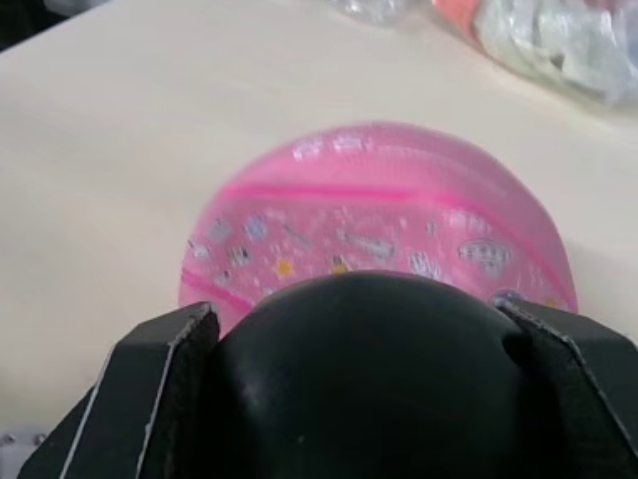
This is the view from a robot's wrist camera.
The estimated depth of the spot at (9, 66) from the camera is 72.7 cm.
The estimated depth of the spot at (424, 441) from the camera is 6.9 cm.
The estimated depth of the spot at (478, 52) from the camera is 62.0 cm.
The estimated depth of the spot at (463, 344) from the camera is 7.9 cm.
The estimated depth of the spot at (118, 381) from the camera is 7.0 cm.
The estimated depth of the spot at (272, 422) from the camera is 7.2 cm.
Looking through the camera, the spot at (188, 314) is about 8.9 cm away.
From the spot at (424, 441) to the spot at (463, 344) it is 1.5 cm.
